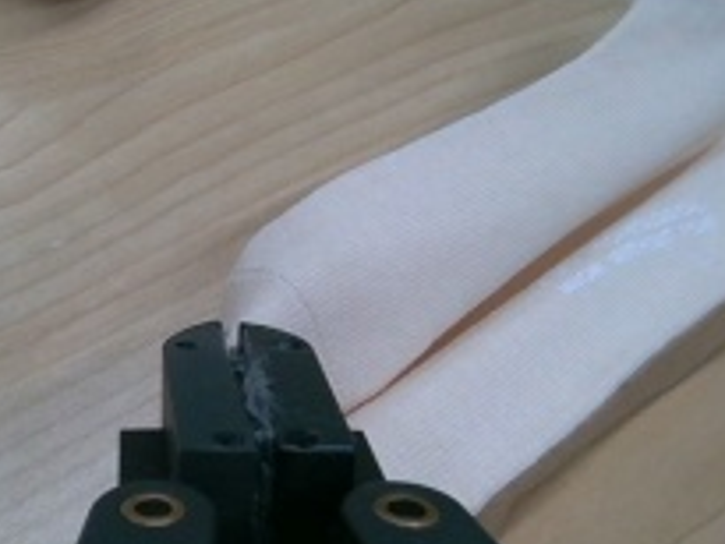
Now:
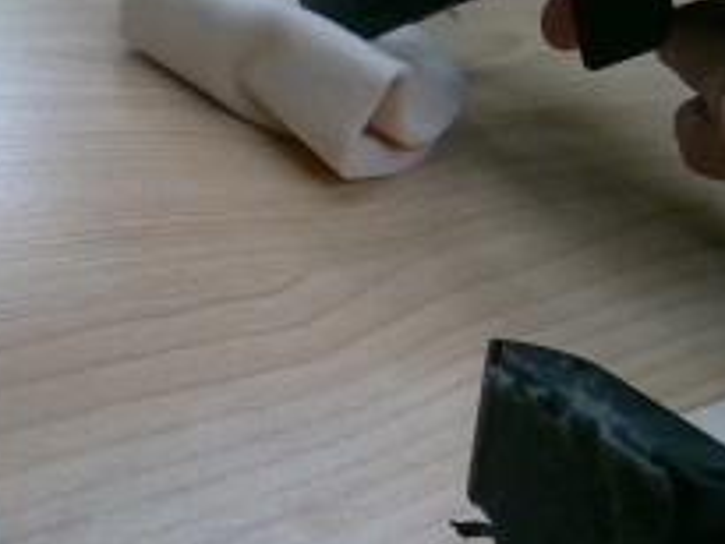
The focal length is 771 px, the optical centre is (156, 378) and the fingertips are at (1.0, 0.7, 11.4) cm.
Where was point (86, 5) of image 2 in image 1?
out of view
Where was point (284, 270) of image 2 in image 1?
out of view
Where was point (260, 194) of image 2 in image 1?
out of view
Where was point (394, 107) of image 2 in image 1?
out of view
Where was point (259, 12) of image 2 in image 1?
out of view
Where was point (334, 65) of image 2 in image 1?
out of view
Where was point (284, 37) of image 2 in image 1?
out of view
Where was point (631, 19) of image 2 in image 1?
out of view
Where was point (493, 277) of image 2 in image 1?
[234, 82]
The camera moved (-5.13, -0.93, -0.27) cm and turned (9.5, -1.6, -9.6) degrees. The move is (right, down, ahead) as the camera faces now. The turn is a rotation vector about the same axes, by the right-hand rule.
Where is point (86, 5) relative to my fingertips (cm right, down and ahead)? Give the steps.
Same point in image 1: out of view, so can't triangulate
Depth ~ 23.0 cm
Right of the camera = (x - centre x) * depth / focal length = (86 - 156) * 23.0 / 771 = -2.1 cm
Down from the camera = (y - centre y) * depth / focal length = (5 - 378) * 23.0 / 771 = -11.1 cm
Offset = (right, down, depth) - fingertips = (-2.1, -11.1, 23.0) - (1.0, 0.7, 11.4) = (-3.1, -11.8, 11.6) cm
If I closed now, would that point be between the fingertips? no
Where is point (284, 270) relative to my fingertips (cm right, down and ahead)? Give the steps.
Same point in image 1: out of view, so can't triangulate
Depth ~ 17.4 cm
Right of the camera = (x - centre x) * depth / focal length = (284 - 156) * 17.4 / 771 = 2.9 cm
Down from the camera = (y - centre y) * depth / focal length = (270 - 378) * 17.4 / 771 = -2.4 cm
Offset = (right, down, depth) - fingertips = (2.9, -2.4, 17.4) - (1.0, 0.7, 11.4) = (1.9, -3.1, 6.0) cm
If I closed now, would that point be between the fingertips? no
